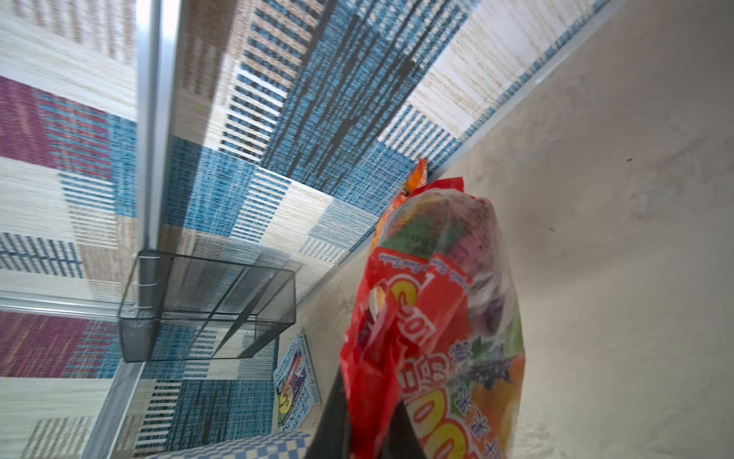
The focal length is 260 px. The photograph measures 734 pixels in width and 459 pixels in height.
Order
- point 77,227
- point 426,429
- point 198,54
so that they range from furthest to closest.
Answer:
point 77,227 → point 198,54 → point 426,429

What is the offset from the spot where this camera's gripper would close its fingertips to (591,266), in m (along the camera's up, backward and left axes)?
(0.018, -0.134, -0.203)

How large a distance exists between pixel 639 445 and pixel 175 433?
921 millimetres

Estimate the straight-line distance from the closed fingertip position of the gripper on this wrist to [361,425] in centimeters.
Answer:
2.7

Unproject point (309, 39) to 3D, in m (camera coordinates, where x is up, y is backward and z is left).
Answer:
(0.204, -0.301, 0.062)

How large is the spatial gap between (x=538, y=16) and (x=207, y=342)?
1.04 meters

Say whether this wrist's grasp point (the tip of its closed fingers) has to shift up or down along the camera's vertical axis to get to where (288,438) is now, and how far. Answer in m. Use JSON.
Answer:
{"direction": "down", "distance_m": 0.225}

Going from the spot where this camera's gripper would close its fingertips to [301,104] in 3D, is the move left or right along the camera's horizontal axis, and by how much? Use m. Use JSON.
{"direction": "left", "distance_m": 0.085}

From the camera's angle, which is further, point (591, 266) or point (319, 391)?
point (319, 391)

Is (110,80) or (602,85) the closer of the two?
(602,85)

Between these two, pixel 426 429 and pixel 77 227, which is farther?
pixel 77 227

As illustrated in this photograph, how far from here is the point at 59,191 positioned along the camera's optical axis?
413 mm

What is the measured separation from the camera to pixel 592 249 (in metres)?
0.23

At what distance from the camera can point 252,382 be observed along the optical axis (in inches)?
32.75

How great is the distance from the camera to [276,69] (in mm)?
321

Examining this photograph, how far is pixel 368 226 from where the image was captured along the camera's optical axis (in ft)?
1.88

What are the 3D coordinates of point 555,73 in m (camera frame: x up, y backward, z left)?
(0.168, -0.302, -0.225)

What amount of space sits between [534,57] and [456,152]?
0.476 ft

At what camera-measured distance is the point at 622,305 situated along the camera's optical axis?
20.6 cm

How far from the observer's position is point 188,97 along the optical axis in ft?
1.09

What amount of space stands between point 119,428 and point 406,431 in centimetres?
86.2

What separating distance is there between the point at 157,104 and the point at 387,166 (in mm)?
318

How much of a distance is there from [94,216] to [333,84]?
48.8 centimetres

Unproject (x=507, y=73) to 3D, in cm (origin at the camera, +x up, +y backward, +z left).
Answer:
(19.2, -34.6, -19.3)

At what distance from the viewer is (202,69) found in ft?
1.02

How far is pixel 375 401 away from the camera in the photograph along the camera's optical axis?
0.07 m

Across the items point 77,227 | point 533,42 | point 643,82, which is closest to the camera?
point 643,82
